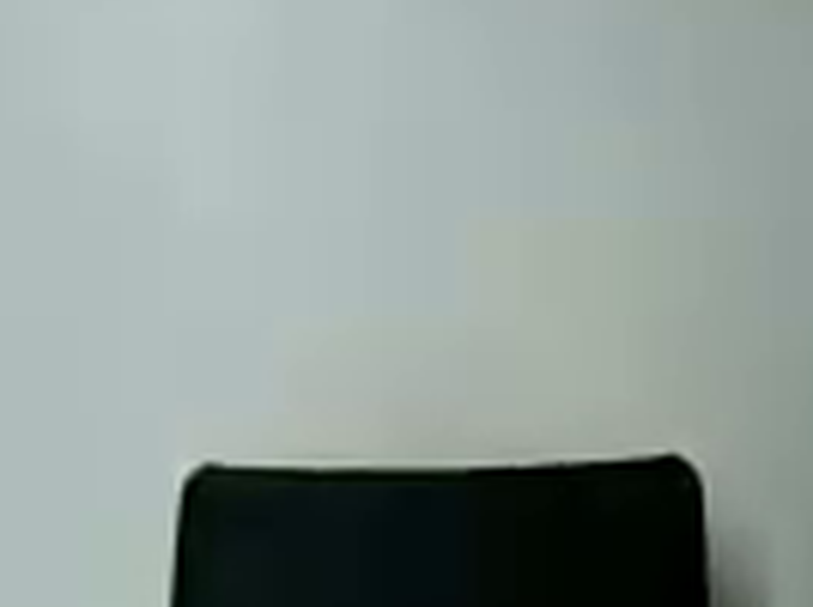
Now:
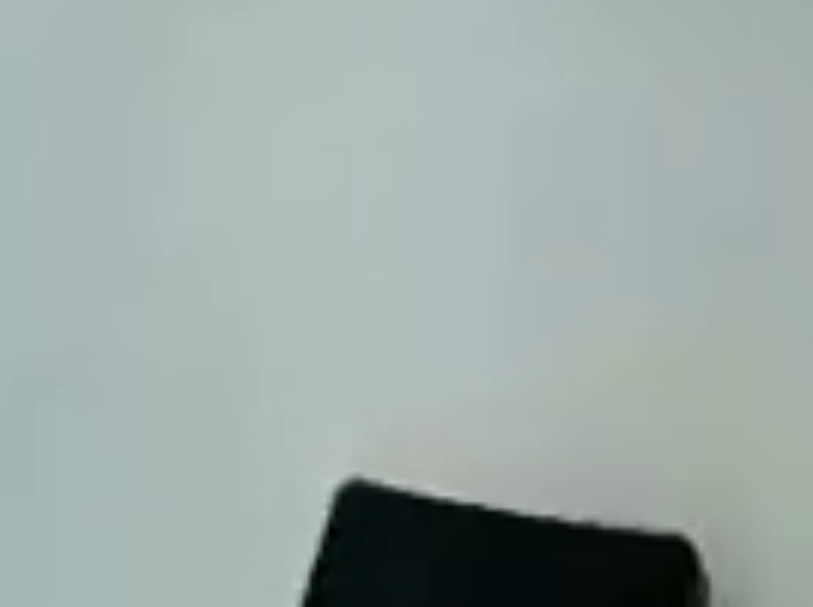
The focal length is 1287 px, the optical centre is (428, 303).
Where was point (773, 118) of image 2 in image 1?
out of view
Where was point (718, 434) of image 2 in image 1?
[716, 332]
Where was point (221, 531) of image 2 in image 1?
[95, 519]
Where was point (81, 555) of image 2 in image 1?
out of view
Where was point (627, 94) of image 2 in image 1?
out of view
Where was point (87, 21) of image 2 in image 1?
out of view
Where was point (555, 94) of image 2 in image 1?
out of view
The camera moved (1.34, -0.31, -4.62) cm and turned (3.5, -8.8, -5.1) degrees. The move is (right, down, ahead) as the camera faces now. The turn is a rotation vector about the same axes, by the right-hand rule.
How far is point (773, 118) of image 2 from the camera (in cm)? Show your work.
Same point in image 1: out of view, so can't triangulate
Estimated depth ≈ 22.1 cm
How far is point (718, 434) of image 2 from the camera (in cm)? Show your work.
Same point in image 1: (716, 332)
Lens distortion: small
With the camera's turn undone = (716, 332) rotated by (-3.5, 8.8, 5.1) degrees = (927, 450)
Parallax in x = 927 - 718 = 209 px
Pixels from centre = 927 - 428 = 499 px
Depth = (focal length · move right - pixels from centre · move ahead) / parallax = (1287 · 1.34 - 499 · (-4.62)) / 209 = (1724.58 - (-2305.38)) / 209 = 4029.96 / 209 = 19.3 cm
